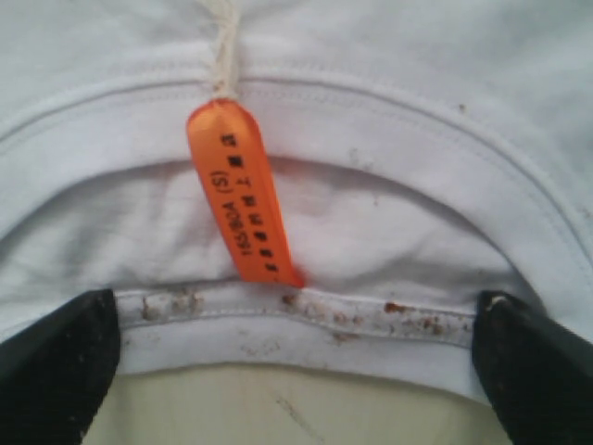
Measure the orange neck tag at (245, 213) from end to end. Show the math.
Actual size ~ 4.6 cm
Endpoints: (212, 100), (266, 282)
Size in the image = sqrt((266 - 212)**2 + (282 - 100)**2) = 190 px
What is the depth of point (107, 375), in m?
0.113
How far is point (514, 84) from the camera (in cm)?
10.6
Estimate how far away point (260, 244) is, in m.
0.107
